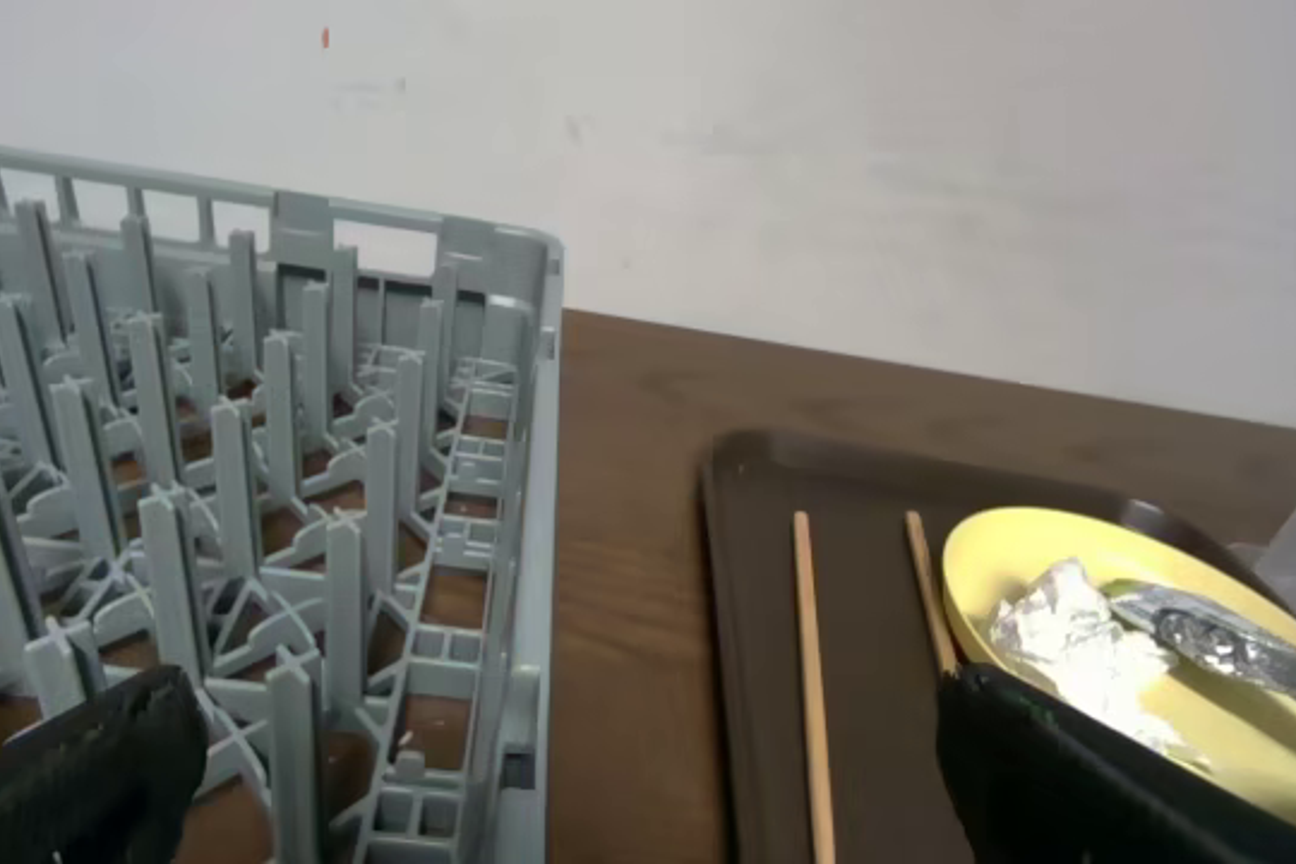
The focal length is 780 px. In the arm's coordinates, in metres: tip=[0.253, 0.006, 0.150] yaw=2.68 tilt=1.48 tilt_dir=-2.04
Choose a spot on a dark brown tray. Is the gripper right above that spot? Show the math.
Dark brown tray: at (776, 471)
Spot straight below the gripper: below the picture
Error right in the picture ≈ 0.147 m
Error up in the picture ≈ 0.306 m
Picture right, in the arm's axes = (cos(yaw), sin(yaw)) = (cos(2.68), sin(2.68)) = (-0.895, 0.445)
Picture up, in the arm's axes = (-sin(yaw), cos(yaw)) = (-0.445, -0.895)
Move = error right · picture right + error up · picture up = 0.147 · (-0.895, 0.445) + 0.306 · (-0.445, -0.895) = (-0.268, -0.208) m
Target = tip + move = (0.253, 0.006) + (-0.268, -0.208) = (-0.015, -0.202) m
Distance to move = √((-0.268)² + (-0.208)²) = 0.339 m
Lined up (within 0.02 m)? 0.339 ≥ 0.02, so no
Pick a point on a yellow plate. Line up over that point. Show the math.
Yellow plate: at (1261, 740)
Spot straight below the gripper: below the picture
Error right in the picture ≈ 0.325 m
Error up in the picture ≈ 0.149 m
Picture right, in the arm's axes = (cos(yaw), sin(yaw)) = (cos(2.68), sin(2.68)) = (-0.895, 0.445)
Picture up, in the arm's axes = (-sin(yaw), cos(yaw)) = (-0.445, -0.895)
Move = error right · picture right + error up · picture up = 0.325 · (-0.895, 0.445) + 0.149 · (-0.445, -0.895) = (-0.357, 0.011) m
Target = tip + move = (0.253, 0.006) + (-0.357, 0.011) = (-0.104, 0.017) m
Distance to move = √((-0.357)² + 0.011²) = 0.357 m
Lined up before moving (within 0.02 m)? 0.357 ≥ 0.02, so no
